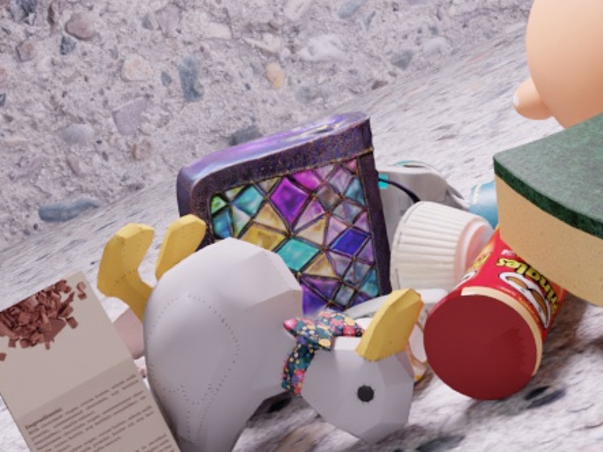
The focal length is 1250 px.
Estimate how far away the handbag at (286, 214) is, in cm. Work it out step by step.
Edges: (178, 211), (385, 211)
True span across the view ≈ 19.0 cm
Span in the image = 385 - 178 = 207 px
Distance = focal length · true span / span in the image = 1250 · 19.0 / 207 = 114.7 cm
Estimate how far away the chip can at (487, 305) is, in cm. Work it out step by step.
Edges: (542, 274), (449, 387)
True span across the view ≈ 11.5 cm
Span in the image = √((542 - 449)² + (387 - 274)²) = 146 px
Distance = focal length · true span / span in the image = 1250 · 11.5 / 146 = 98.5 cm
